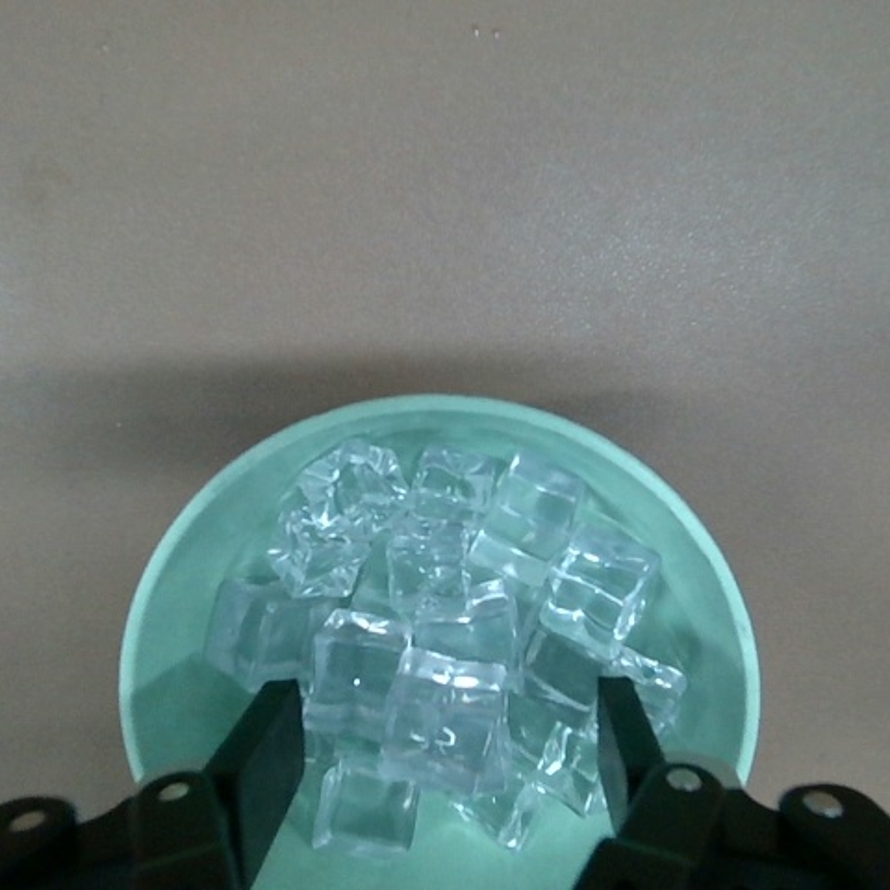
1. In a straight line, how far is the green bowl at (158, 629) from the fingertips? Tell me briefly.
The Euclidean distance from the gripper fingertips to the green bowl at (158, 629) is 0.066m.
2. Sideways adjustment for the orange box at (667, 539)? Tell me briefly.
There isn't an orange box in this view.
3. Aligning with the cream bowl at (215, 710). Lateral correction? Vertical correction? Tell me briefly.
This image doesn't seem to have a cream bowl in it.
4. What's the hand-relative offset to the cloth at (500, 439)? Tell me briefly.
I can't see the cloth here.
